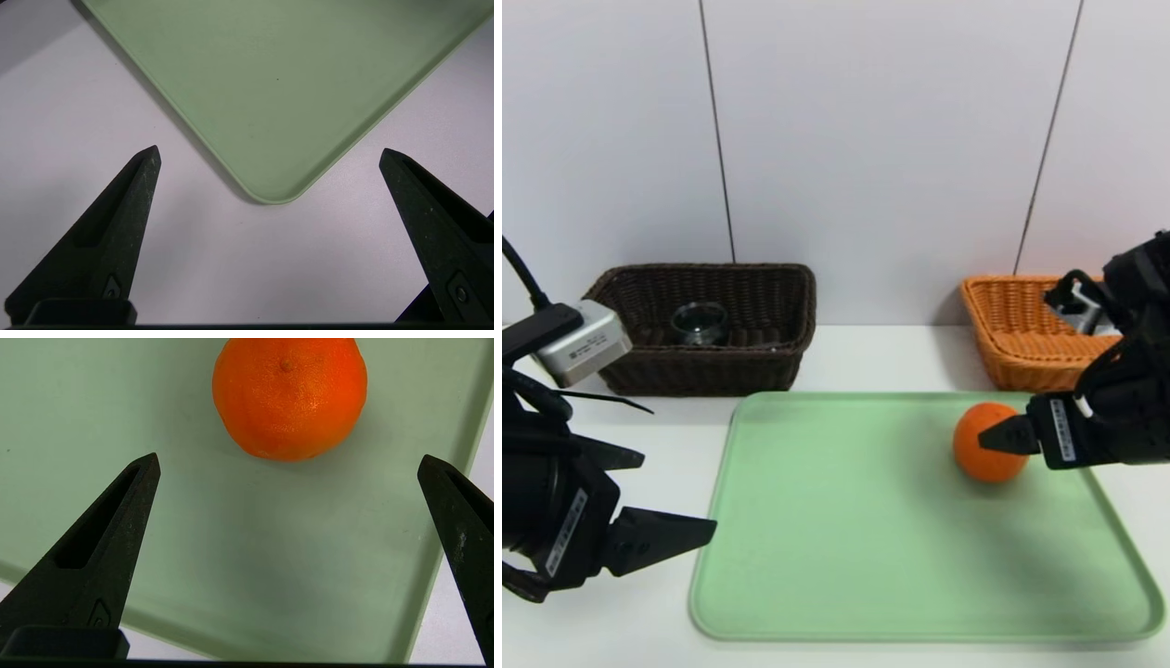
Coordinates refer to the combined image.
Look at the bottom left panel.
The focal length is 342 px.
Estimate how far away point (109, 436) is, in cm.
22.7
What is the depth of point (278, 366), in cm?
13.7
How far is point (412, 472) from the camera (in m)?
0.200
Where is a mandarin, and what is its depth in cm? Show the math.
Location: (288, 382)
Edge pixels: (220, 416), (358, 350)
Size in pixels = √((358 - 220)² + (416 - 350)²) = 153 px
True size ≈ 6.6 cm
Distance = focal length · true size / size in pixels = 342 · 6.6 / 153 = 14.8 cm
